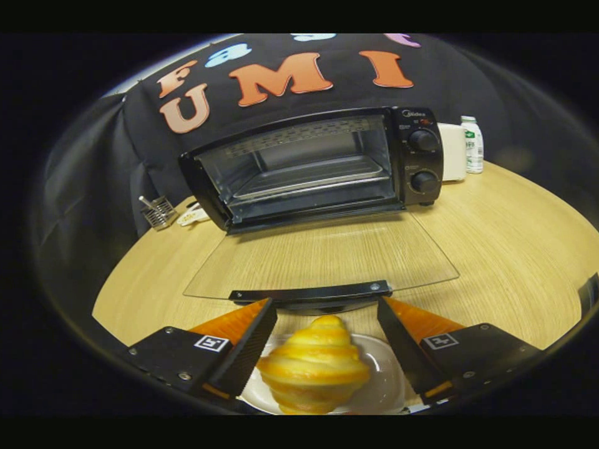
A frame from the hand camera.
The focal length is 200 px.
| white box pixel | <453, 152> |
| measured depth of the spot at pixel <328, 86> | 54cm |
